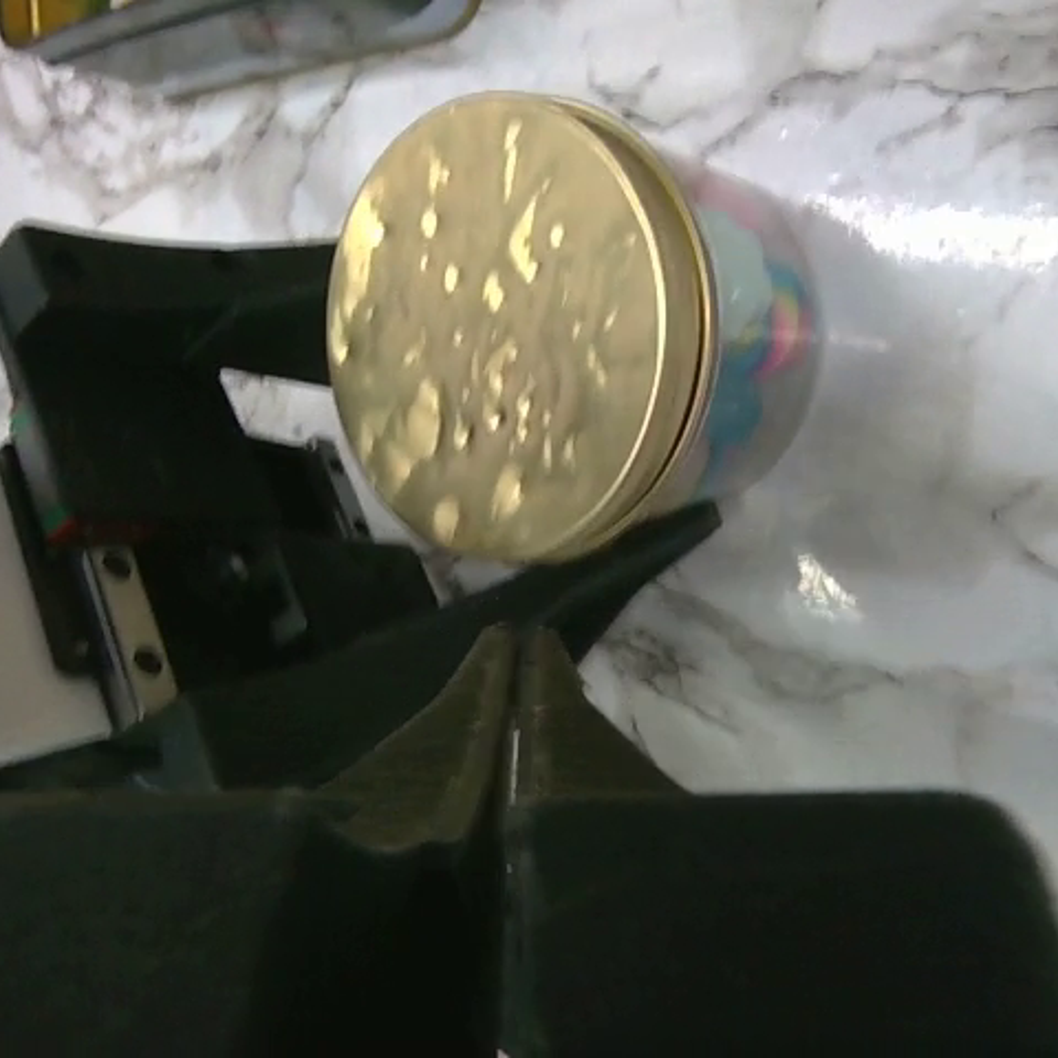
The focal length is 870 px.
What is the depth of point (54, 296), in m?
0.162
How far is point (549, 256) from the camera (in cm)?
14.3
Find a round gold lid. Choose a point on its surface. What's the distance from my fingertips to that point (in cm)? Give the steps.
Where the fingertips would meet: at (521, 648), depth ≈ 14.9 cm
Round gold lid: at (514, 320), depth ≈ 14.9 cm
Forward = object depth − fingertip depth = 14.9 − 14.9 = 0.0 cm
Right of the fingertips ≈ -0.1 cm
Down from the fingertips ≈ -5.6 cm
Total distance = √(forward² + right² + down²) = √(0.0² + (-0.1)² + (-5.6)²) = 5.6 cm
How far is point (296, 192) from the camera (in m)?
0.284
